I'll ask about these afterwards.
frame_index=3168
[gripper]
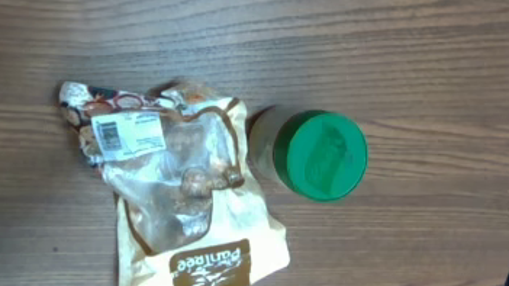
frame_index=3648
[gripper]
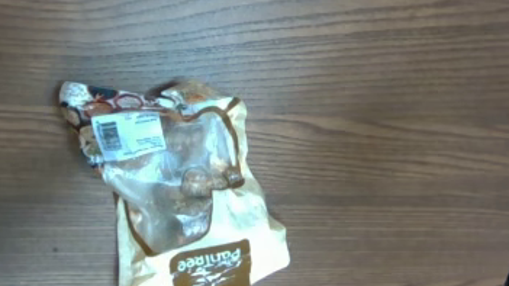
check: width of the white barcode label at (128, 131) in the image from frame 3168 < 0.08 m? yes
